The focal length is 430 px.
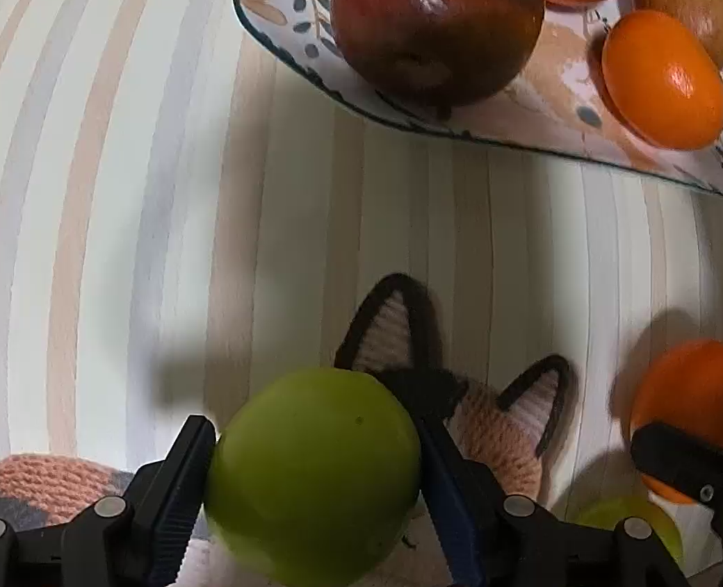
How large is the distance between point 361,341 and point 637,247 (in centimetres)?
12.9

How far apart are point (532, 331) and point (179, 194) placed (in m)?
0.136

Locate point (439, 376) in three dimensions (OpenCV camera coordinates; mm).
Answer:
(27, 28, 142)

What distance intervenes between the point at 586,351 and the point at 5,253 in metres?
0.234

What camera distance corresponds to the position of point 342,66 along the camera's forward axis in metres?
0.128

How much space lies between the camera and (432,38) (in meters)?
0.094

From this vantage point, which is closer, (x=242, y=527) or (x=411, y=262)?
(x=242, y=527)

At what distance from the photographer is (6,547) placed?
46mm

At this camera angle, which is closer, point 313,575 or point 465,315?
point 313,575

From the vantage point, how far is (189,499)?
82mm

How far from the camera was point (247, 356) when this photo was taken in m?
0.135

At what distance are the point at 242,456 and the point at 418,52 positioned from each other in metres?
0.109

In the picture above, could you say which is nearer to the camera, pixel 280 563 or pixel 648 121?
pixel 280 563

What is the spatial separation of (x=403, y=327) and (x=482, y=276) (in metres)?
0.034

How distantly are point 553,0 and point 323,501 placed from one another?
0.684 ft

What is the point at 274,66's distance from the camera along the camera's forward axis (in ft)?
0.481

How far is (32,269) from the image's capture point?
128 mm

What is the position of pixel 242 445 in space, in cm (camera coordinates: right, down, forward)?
(-2.7, 3.5, 9.1)

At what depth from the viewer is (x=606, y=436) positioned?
0.149m

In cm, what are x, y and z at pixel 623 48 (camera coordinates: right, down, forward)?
(10.4, -9.4, 12.2)

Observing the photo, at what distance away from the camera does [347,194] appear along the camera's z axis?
14.5 cm
